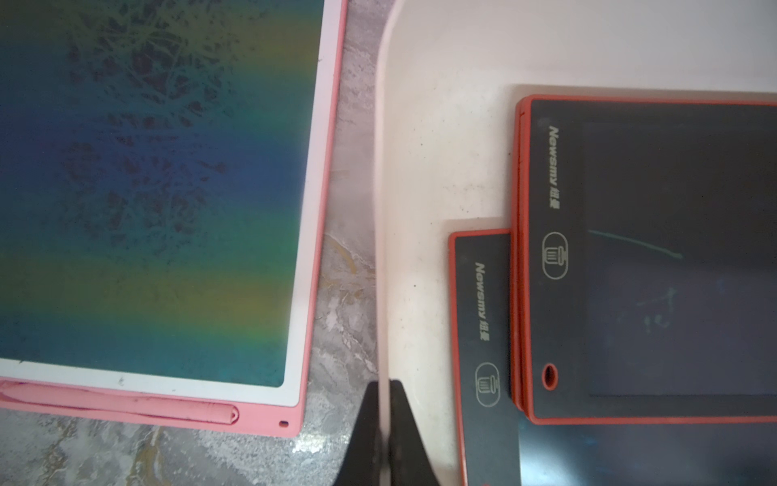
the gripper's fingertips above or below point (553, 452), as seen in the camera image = above
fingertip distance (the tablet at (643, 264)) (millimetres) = 137
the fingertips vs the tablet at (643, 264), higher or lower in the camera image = lower
